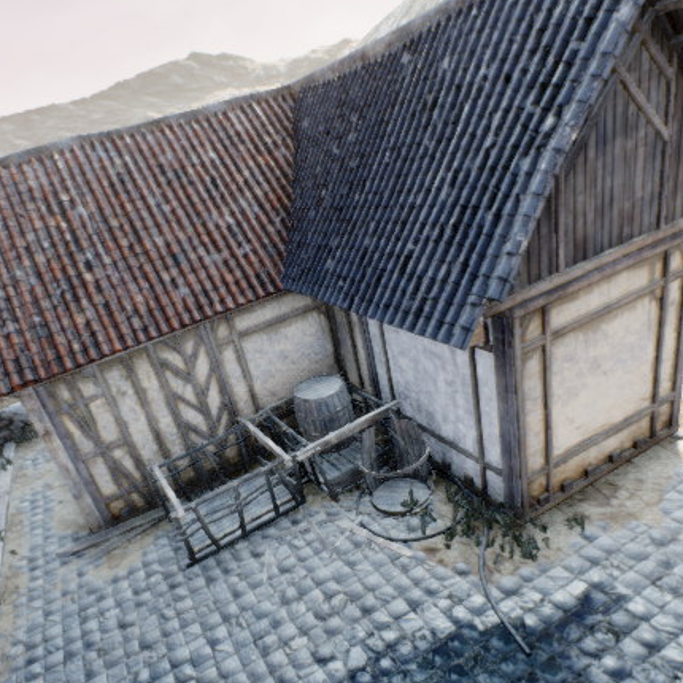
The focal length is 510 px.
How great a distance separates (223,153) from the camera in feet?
32.3

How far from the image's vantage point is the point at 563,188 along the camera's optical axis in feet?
18.4

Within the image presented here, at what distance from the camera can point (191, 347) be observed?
816 cm

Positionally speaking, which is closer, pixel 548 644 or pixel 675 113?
pixel 548 644

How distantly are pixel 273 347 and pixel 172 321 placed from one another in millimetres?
1881

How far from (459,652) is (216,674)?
8.92 feet

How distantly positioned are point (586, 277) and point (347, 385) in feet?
14.1

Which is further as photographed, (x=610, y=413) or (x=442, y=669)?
(x=610, y=413)

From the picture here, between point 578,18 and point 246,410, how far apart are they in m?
6.75

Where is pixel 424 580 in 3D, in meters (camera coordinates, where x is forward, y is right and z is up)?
(6.12, 1.01, -2.96)

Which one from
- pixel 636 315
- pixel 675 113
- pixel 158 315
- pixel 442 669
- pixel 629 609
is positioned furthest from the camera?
pixel 158 315

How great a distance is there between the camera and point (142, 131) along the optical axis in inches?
380

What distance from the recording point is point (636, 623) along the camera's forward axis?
17.2ft

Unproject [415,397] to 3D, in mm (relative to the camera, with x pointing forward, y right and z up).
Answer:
(8004, 1106, -907)

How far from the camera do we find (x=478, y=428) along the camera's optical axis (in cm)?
680

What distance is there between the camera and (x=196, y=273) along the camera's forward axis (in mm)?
8360

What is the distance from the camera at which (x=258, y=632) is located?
227 inches

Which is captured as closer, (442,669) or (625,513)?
(442,669)

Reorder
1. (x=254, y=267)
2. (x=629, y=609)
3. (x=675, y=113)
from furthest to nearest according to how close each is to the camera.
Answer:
(x=254, y=267), (x=675, y=113), (x=629, y=609)

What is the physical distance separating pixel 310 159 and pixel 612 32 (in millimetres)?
5388

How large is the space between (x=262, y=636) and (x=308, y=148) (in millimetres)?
7983

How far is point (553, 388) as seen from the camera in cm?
637

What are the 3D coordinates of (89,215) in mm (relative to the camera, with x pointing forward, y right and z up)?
(8532, -4322, 2133)
